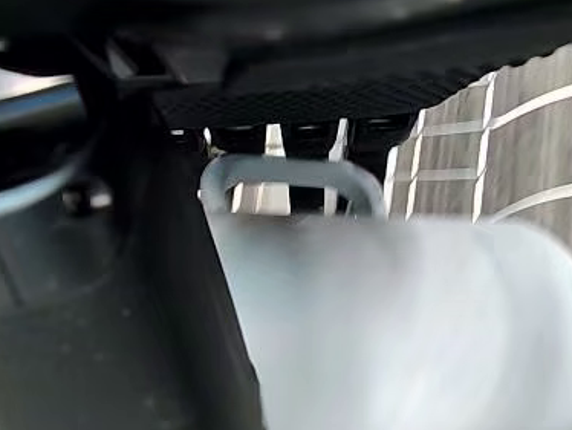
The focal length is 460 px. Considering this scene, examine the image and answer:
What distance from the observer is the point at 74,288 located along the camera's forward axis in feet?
0.15

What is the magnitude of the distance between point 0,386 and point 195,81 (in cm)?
4.2

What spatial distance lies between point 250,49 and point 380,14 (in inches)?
0.54

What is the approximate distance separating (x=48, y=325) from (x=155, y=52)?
31 mm

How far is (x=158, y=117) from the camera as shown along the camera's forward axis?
0.07m

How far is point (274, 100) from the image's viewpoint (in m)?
0.08

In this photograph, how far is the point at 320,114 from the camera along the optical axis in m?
0.09

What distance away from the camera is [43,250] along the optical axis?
43 millimetres

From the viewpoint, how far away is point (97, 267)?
0.148ft

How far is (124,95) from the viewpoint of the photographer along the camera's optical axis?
0.06m

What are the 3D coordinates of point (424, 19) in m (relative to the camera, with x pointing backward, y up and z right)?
(-0.049, 0.020, 0.014)

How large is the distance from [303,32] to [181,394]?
0.04 metres

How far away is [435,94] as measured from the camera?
81 millimetres

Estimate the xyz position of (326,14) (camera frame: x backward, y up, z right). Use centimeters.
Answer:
(-4.8, 2.0, 0.4)

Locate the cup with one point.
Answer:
[418, 342]
